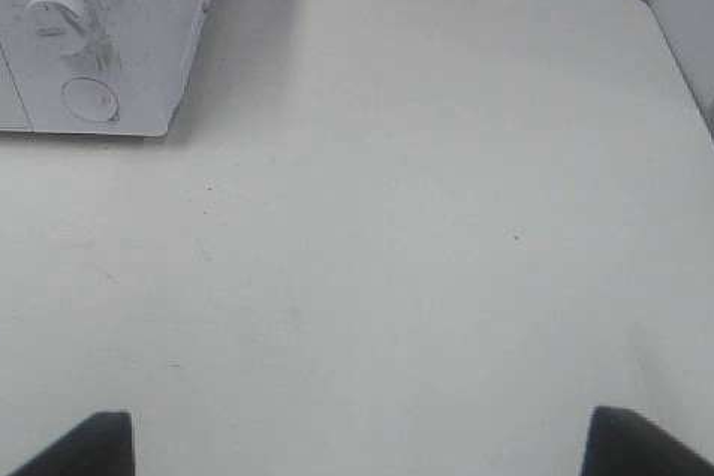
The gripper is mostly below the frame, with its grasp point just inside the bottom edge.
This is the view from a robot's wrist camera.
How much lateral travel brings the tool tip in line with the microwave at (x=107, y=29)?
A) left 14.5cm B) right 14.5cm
A

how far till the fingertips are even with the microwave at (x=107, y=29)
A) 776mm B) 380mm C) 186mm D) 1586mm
B

